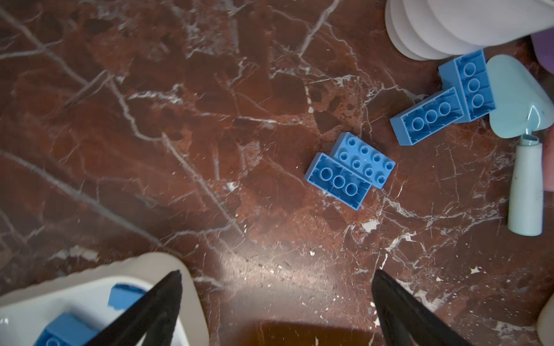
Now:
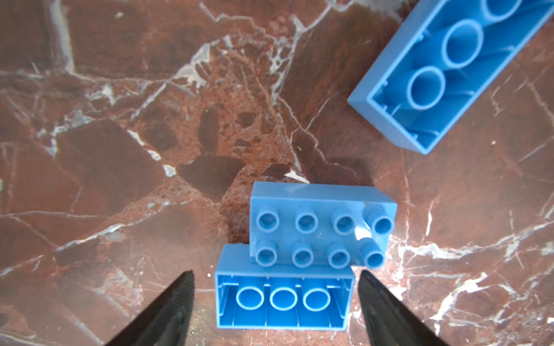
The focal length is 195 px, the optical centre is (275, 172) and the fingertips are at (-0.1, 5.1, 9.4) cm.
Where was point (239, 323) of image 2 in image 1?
[316, 183]
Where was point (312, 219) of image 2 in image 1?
[367, 150]
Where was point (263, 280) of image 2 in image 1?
[335, 168]
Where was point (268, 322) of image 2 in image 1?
[328, 189]
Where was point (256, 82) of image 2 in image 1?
[360, 96]
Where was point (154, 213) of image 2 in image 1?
[292, 124]
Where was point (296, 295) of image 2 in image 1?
[344, 182]
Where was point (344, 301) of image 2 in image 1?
[363, 194]
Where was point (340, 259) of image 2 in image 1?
[369, 172]
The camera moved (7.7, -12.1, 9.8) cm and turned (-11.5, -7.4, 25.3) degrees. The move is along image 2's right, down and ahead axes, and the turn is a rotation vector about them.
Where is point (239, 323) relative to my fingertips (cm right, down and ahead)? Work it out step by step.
In image 1: (316, 183)
Lens distortion: small
With the camera's turn undone = (316, 183) rotated by (11.5, 7.4, -25.3) degrees = (335, 119)
Disparity in y = 119 − 323 = -204 px
Pixels from centre = 119 − 172 = -53 px
Depth = (focal length × move down − pixels from centre × move ahead) ÷ disparity = (195 × (-12.1) − (-53) × 9.8) ÷ (-204) = (-2359.5 − (-519.4)) ÷ (-204) = -1840.1 ÷ (-204) = 9.0 cm
Right of the camera ≈ -1.7 cm
Down from the camera ≈ 6.6 cm
Offset = (right, down, depth) − fingertips = (-1.7, 6.6, 9.0) − (-0.1, 5.1, 9.4) = (-1.6, 1.5, -0.4) cm
Between the fingers? maybe
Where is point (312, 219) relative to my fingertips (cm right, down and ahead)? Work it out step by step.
In image 1: (367, 150)
Lens distortion: small
With the camera's turn undone = (367, 150) rotated by (11.5, 7.4, -25.3) degrees = (376, 57)
Disparity in y = 57 − 219 = -162 px
Pixels from centre = 57 − 172 = -115 px
Depth = (focal length × move down − pixels from centre × move ahead) ÷ disparity = (195 × (-12.1) − (-115) × 9.8) ÷ (-162) = (-2359.5 − (-1127)) ÷ (-162) = -1232.5 ÷ (-162) = 7.6 cm
Right of the camera = (x − centre x) × depth ÷ focal length = (312 − 275) × 7.6 ÷ 195 = 1.4 cm
Down from the camera = (y − centre y) × depth ÷ focal length = (219 − 172) × 7.6 ÷ 195 = 1.8 cm
Offset = (right, down, depth) − fingertips = (1.4, 1.8, 7.6) − (-0.1, 5.1, 9.4) = (1.5, -3.3, -1.8) cm
Between the fingers? no
